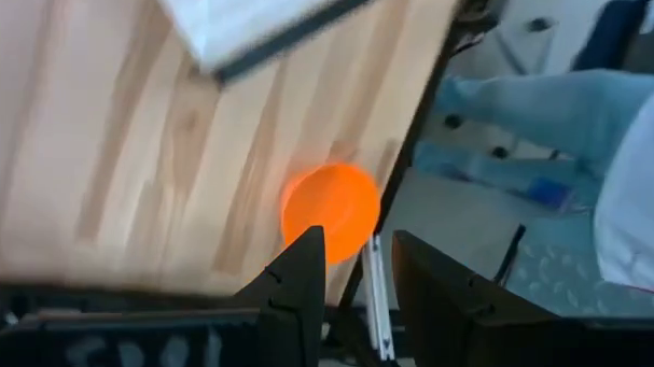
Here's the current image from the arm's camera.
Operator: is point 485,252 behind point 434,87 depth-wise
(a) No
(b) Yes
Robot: (b)
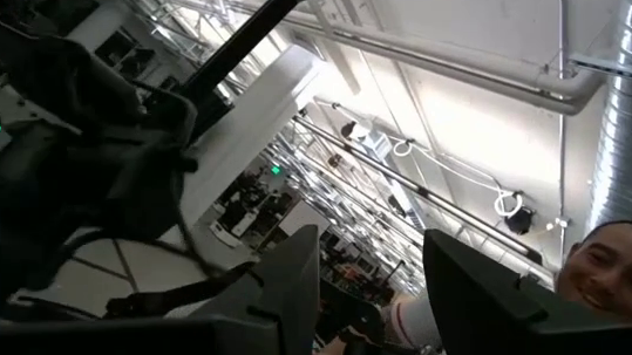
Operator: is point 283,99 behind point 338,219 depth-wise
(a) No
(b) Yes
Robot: (a)
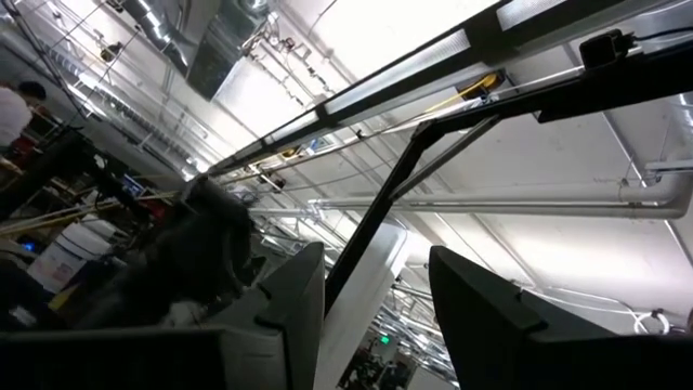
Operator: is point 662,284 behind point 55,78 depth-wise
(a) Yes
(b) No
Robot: (b)
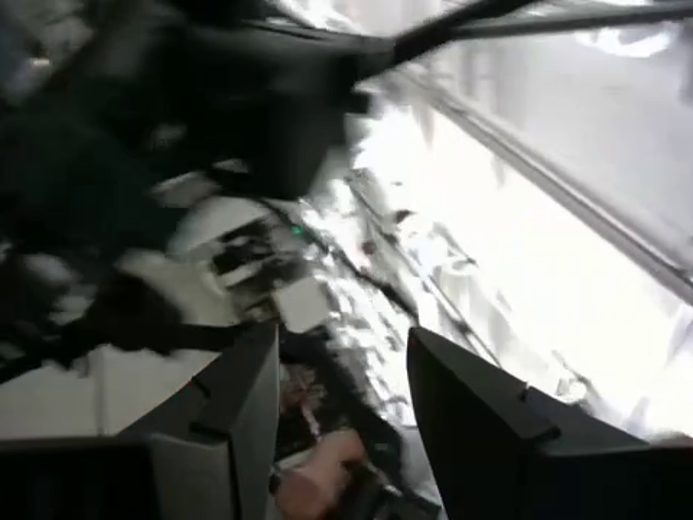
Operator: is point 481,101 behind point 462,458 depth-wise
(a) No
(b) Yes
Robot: (b)
